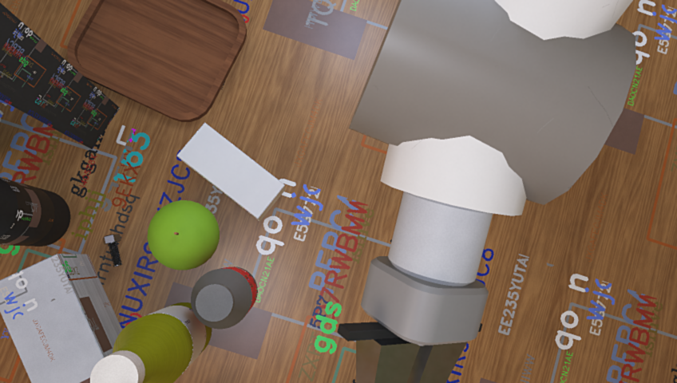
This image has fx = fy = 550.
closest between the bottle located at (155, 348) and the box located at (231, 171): The bottle
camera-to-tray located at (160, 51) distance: 61 cm
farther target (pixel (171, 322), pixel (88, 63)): Pixel (88, 63)
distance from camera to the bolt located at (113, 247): 57 cm
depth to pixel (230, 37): 62 cm
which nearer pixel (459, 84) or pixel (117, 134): Pixel (459, 84)
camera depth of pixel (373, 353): 31 cm
